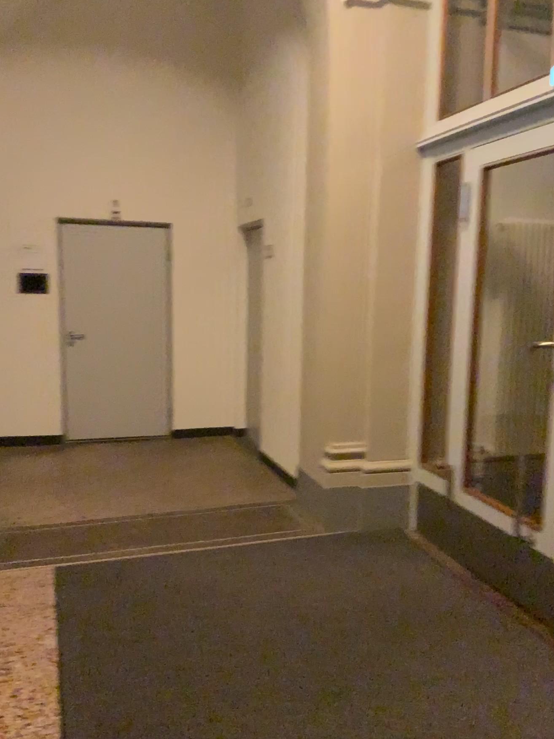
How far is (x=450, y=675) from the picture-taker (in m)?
2.56

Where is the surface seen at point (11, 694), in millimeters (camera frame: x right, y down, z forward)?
(-943, 1153, 2382)

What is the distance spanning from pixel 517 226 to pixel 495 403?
1129 millimetres

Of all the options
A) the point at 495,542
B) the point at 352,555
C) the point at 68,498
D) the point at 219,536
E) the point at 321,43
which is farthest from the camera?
the point at 68,498

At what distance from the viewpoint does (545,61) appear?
4.02 m

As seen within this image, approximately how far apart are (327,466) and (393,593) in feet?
3.19

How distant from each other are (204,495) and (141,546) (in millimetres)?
1034

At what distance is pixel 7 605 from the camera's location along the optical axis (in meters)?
3.03

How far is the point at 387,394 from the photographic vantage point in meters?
4.12

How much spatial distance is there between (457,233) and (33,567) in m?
2.99

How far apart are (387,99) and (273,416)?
7.52 ft

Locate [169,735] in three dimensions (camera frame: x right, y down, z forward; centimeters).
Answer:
(-35, 117, 215)

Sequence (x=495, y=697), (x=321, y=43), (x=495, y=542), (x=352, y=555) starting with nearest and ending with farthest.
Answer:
(x=495, y=697) < (x=495, y=542) < (x=352, y=555) < (x=321, y=43)

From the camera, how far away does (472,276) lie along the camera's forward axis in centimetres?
388

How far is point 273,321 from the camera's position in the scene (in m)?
4.94

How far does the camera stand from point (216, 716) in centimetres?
227

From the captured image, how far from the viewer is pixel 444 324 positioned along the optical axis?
4090 mm

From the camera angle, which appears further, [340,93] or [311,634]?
[340,93]

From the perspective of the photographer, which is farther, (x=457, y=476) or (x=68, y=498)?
(x=68, y=498)

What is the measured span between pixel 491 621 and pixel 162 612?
1.45 m

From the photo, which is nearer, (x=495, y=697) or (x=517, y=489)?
(x=495, y=697)

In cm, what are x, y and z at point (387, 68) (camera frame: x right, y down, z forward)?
(63, -172, 386)

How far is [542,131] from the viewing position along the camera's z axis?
115 inches
